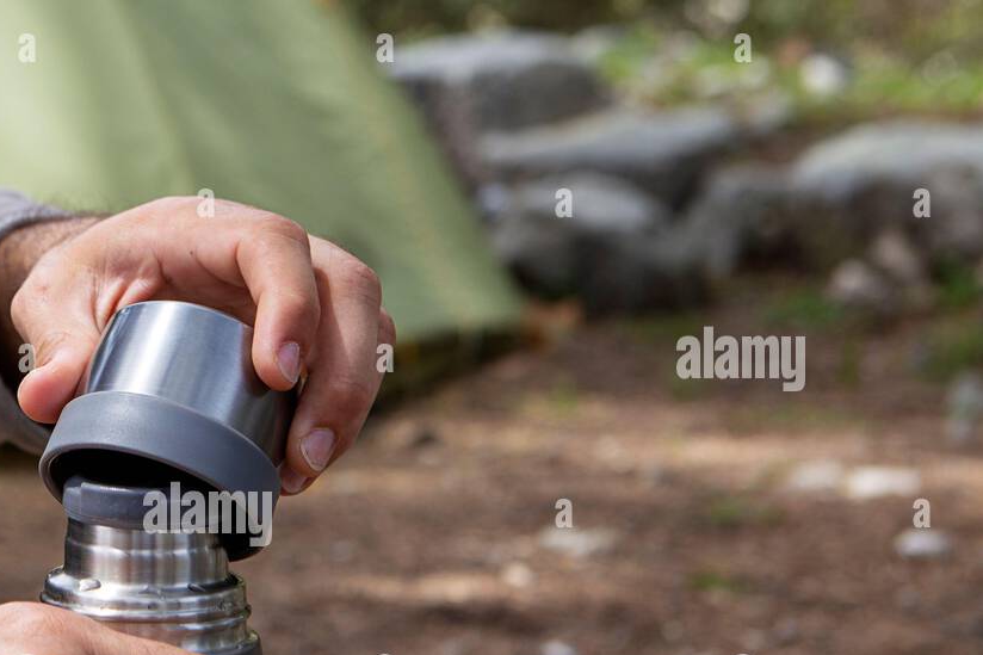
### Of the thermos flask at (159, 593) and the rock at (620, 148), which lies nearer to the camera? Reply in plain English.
Of the thermos flask at (159, 593) and the rock at (620, 148), the camera is closer to the thermos flask.

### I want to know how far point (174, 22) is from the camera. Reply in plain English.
From the lens, point (174, 22) is about 2.60 metres away.

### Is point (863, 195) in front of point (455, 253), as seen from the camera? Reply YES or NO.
NO.

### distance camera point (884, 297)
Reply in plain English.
The estimated depth of point (884, 297) from the camera is 3.27 metres.

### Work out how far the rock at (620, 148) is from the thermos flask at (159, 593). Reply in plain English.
The 3D distance between the rock at (620, 148) and the thermos flask at (159, 593) comes to 3.09 metres.

